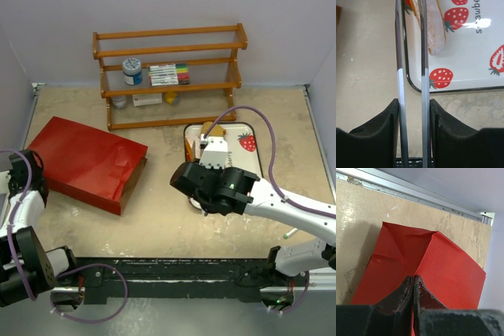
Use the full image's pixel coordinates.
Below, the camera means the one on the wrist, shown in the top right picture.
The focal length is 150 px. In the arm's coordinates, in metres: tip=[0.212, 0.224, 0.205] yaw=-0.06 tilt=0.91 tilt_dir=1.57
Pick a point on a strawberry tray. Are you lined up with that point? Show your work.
Strawberry tray: at (475, 87)
Where the gripper would land if lowered vertically: (422, 94)
Error right in the picture ~ 0.116 m
Error up in the picture ~ 0.014 m
Picture right, in the arm's axes = (cos(yaw), sin(yaw)) = (cos(-0.06), sin(-0.06)) = (0.998, -0.060)
Picture up, in the arm's axes = (-sin(yaw), cos(yaw)) = (0.060, 0.998)
Move = error right * picture right + error up * picture up = 0.116 * (0.998, -0.060) + 0.014 * (0.060, 0.998) = (0.117, 0.007) m
Goal = tip + move = (0.212, 0.224) + (0.117, 0.007) = (0.329, 0.231) m
Length of the move = sqrt(0.117**2 + 0.007**2) = 0.117 m
Lined up (within 0.02 m)? 0.117 >= 0.02, so no
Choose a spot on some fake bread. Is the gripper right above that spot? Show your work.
Fake bread: at (435, 32)
Where the gripper would land if lowered vertically: (422, 94)
Error right in the picture ~ 0.029 m
Error up in the picture ~ 0.121 m
Picture right, in the arm's axes = (cos(yaw), sin(yaw)) = (cos(-0.06), sin(-0.06)) = (0.998, -0.060)
Picture up, in the arm's axes = (-sin(yaw), cos(yaw)) = (0.060, 0.998)
Move = error right * picture right + error up * picture up = 0.029 * (0.998, -0.060) + 0.121 * (0.060, 0.998) = (0.036, 0.119) m
Goal = tip + move = (0.212, 0.224) + (0.036, 0.119) = (0.248, 0.343) m
Length of the move = sqrt(0.036**2 + 0.119**2) = 0.124 m
Lined up (within 0.02 m)? 0.124 >= 0.02, so no
